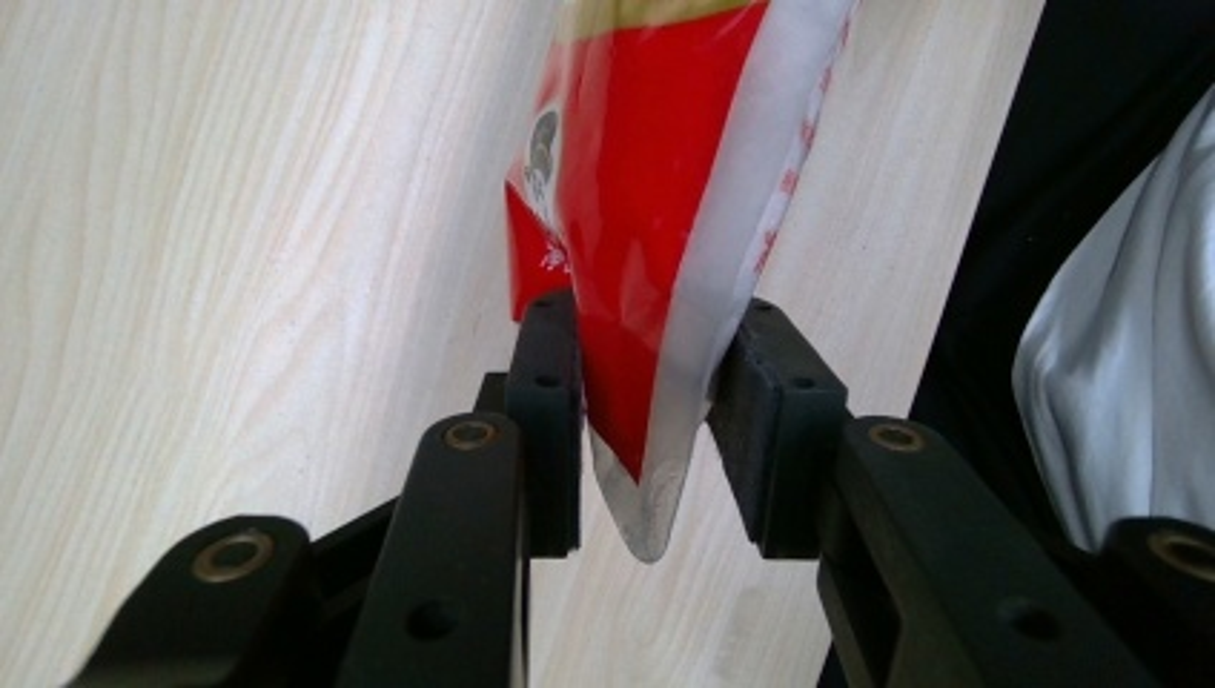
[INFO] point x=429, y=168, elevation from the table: 0.0 cm
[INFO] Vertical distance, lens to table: 25.6 cm
